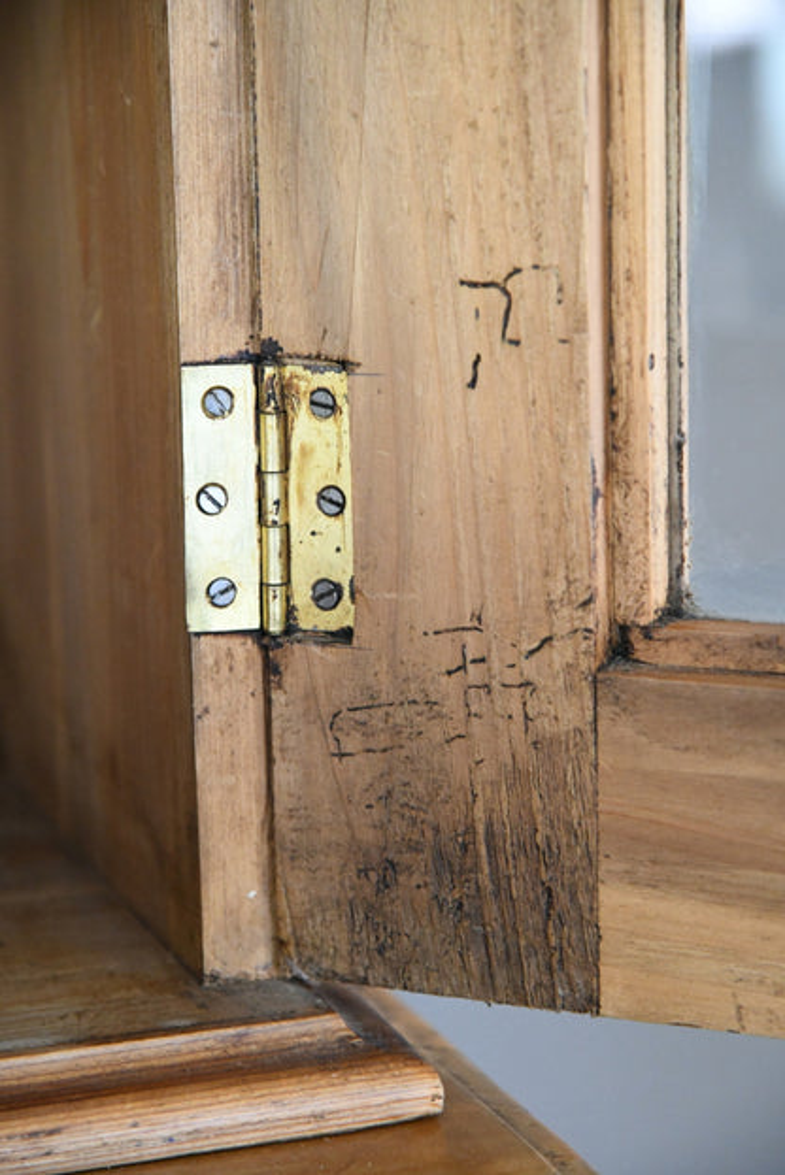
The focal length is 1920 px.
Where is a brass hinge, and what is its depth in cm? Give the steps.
Position in the image: (267, 498)
Edge pixels: (261, 363), (276, 636)
Apparent span = √((276 − 261)² + (636 − 363)²) = 273 px
Real span ≈ 6.5 cm
Distance = focal length × real span ÷ apparent span = 1920 × 6.5 ÷ 273 = 45.7 cm
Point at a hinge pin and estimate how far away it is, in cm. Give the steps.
Position in the image: (274, 504)
Edge pixels: (272, 368), (276, 634)
Apparent span = √((276 − 272)² + (634 − 368)²) = 266 px
Real span ≈ 6.3 cm
Distance = focal length × real span ÷ apparent span = 1920 × 6.3 ÷ 266 = 45.5 cm
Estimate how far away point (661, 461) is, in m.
0.433
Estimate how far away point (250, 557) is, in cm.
45.3
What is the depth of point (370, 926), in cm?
45.2
